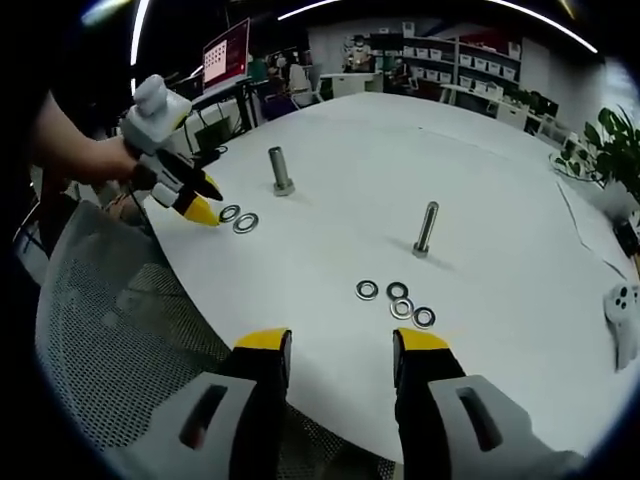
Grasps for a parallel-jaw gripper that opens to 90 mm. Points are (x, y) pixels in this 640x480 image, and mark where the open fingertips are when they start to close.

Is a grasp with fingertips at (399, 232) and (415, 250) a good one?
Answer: No

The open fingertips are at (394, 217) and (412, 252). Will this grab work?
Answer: No

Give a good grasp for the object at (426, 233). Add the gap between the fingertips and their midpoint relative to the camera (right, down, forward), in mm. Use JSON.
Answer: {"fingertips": [[418, 222], [435, 238]], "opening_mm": 23, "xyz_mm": [86, -8, 180]}

